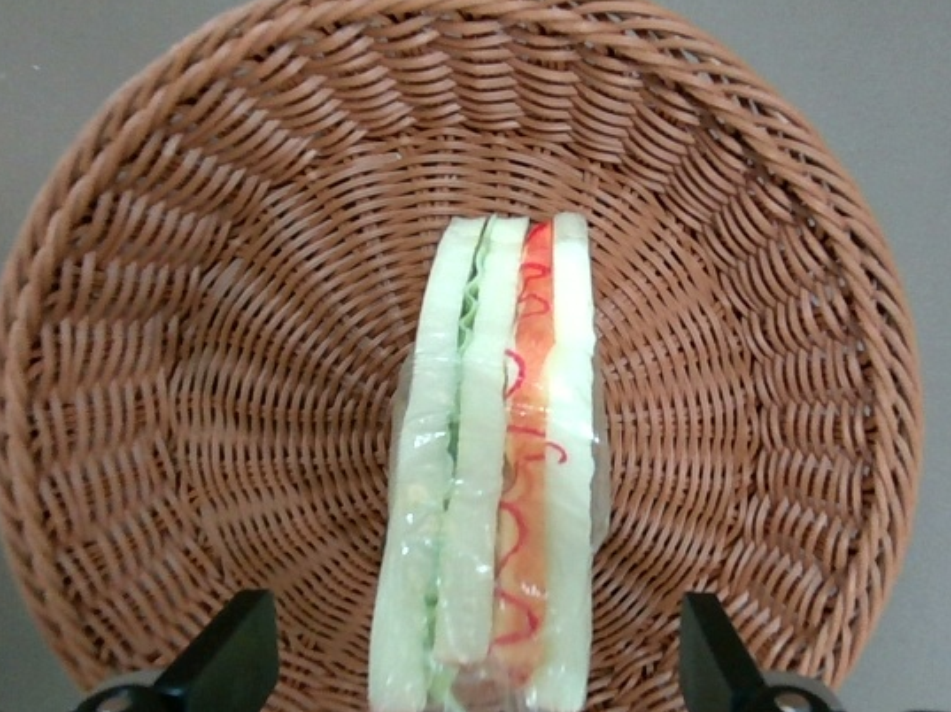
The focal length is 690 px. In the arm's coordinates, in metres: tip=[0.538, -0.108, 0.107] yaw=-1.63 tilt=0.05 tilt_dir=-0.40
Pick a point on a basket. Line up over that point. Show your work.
Basket: at (204, 314)
Spot straight below the gripper: (483, 604)
Offset right in the image ≈ -0.105 m
Offset up in the image ≈ 0.068 m
Image right, in the arm's axes = (cos(yaw), sin(yaw)) = (cos(-1.63), sin(-1.63)) = (-0.059, -0.998)
Image up, in the arm's axes = (-sin(yaw), cos(yaw)) = (0.998, -0.059)
Move = offset right · image right + offset up · image up = -0.105 · (-0.059, -0.998) + 0.068 · (0.998, -0.059) = (0.074, 0.101) m
New position = tip + move = (0.538, -0.108) + (0.074, 0.101) = (0.612, -0.007) m
Length of the move = √(0.074² + 0.101²) = 0.125 m
Lined up already (within 0.02 m)? 0.125 ≥ 0.02, so no
